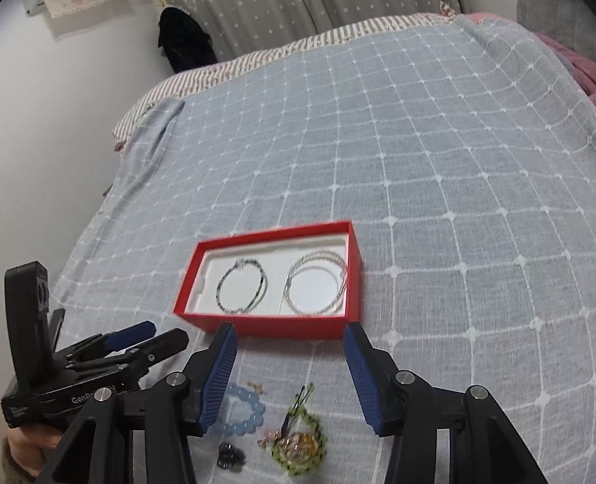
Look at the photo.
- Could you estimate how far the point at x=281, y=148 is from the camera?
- about 50.1 cm
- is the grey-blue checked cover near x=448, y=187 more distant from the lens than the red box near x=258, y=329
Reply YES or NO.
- YES
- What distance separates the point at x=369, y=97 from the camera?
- about 52.2 cm
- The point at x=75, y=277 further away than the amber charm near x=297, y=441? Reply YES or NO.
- YES
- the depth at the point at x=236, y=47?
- about 205.7 cm
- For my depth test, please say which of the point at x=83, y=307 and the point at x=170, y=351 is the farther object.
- the point at x=83, y=307
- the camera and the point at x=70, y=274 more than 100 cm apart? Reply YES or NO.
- NO
